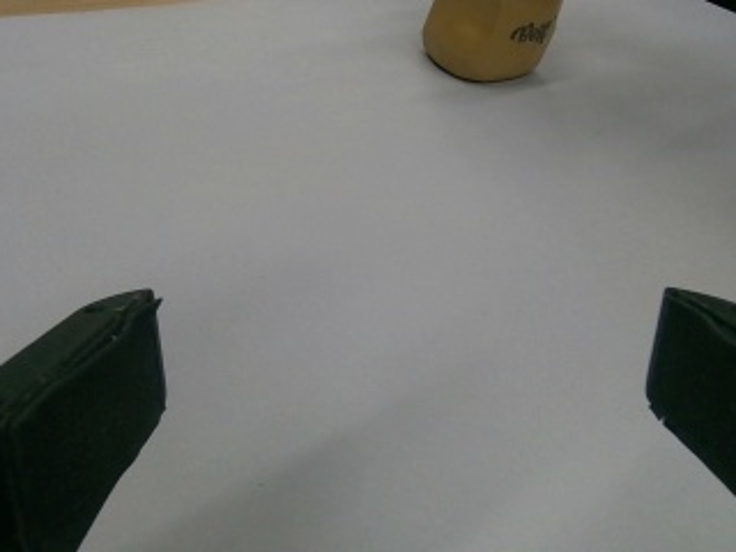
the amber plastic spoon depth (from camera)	Amber plastic spoon not found
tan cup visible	Yep
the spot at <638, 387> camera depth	0.177 metres
